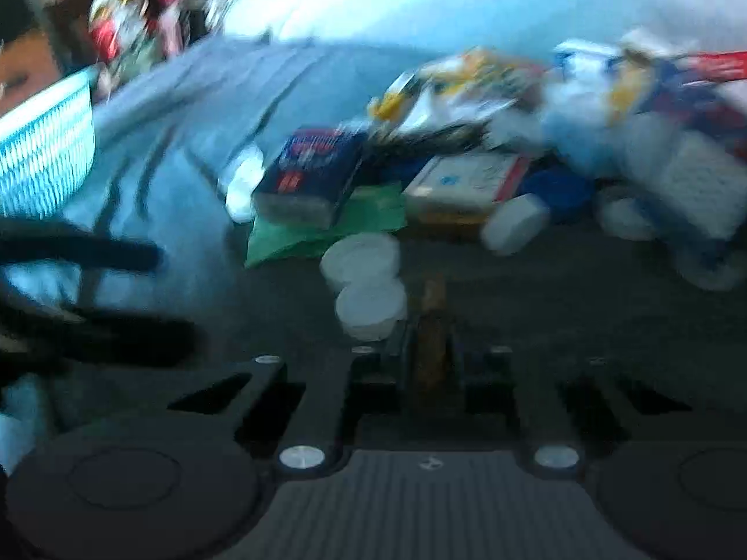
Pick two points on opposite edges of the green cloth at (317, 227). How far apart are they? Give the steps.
True size ≈ 10.0 cm
Endpoints: (248, 248), (403, 202)
Size in pixels = √((403 − 248)² + (248 − 202)²) = 162 px
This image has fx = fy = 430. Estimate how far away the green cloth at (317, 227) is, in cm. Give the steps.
Depth = focal length × true size / size in pixels = 430 × 10.0 / 162 = 26.5 cm
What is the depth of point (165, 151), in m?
0.417
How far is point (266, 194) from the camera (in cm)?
23.9
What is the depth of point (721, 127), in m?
0.172
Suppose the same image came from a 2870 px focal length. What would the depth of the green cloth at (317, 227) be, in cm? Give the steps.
Depth = focal length × true size / size in pixels = 2870 × 10.0 / 162 = 177.2 cm
